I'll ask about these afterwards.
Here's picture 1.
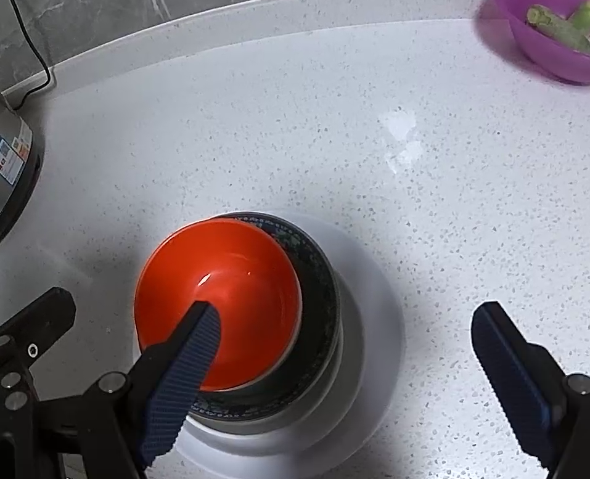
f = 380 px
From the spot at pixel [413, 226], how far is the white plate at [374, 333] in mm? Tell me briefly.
About 95 mm, straight-line.
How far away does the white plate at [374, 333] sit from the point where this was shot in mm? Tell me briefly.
Roughly 272 mm.
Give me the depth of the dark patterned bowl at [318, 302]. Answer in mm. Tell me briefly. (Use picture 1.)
The camera is 228 mm from the dark patterned bowl at [318, 302].
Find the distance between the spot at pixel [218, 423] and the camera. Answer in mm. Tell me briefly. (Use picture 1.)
That's 234 mm.
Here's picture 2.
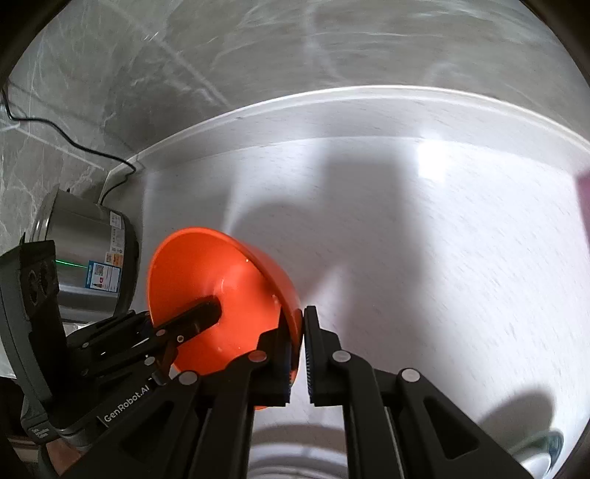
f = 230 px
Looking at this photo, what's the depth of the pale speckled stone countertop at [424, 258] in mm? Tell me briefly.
Roughly 165 mm from the viewpoint.
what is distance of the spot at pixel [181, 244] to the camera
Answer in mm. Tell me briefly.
124 mm.
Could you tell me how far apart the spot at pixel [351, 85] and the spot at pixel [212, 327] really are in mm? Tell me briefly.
Just about 233 mm.
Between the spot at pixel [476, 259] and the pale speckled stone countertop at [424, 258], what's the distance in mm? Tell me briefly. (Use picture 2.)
About 49 mm, straight-line.
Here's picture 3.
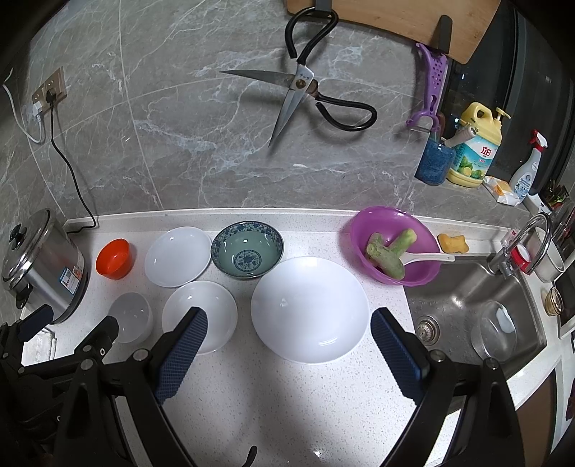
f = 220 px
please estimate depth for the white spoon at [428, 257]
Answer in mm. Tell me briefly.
Looks like 396 mm.
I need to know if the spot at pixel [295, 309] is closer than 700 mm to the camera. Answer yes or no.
Yes.
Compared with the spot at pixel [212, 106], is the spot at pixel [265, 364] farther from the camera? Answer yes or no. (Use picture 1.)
No.
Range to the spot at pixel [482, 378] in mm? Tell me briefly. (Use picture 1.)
It's roughly 234 mm from the lens.
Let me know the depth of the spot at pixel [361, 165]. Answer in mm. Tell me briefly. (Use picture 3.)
I'd estimate 398 mm.
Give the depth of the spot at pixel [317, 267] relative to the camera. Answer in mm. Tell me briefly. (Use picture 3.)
Roughly 449 mm.
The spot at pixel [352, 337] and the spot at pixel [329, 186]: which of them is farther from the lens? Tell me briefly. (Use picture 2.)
The spot at pixel [329, 186] is further away.
